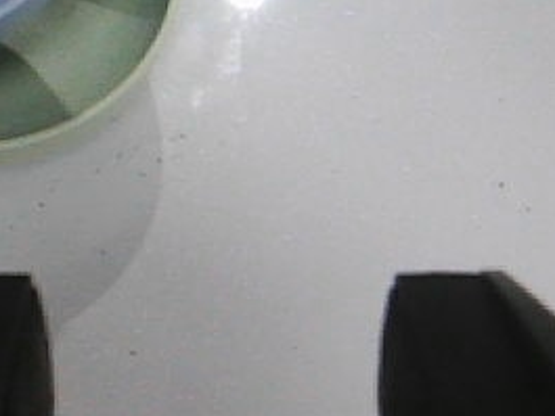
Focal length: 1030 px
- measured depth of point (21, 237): 0.36 meters
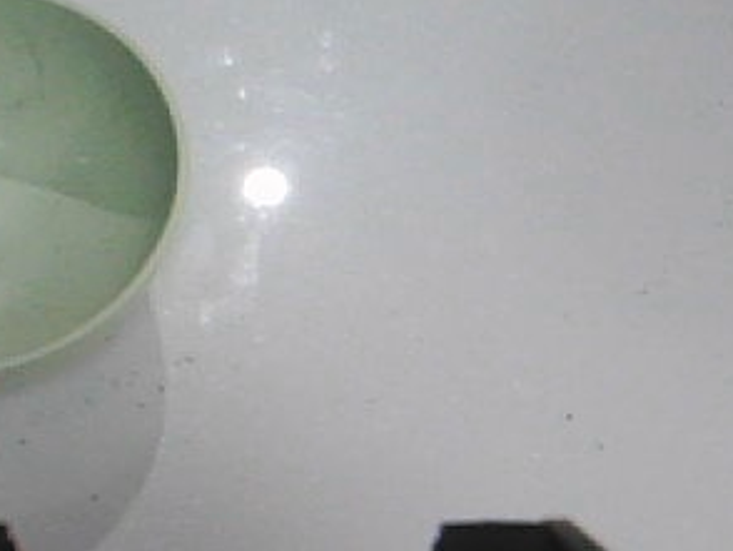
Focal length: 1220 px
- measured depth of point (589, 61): 0.46 meters
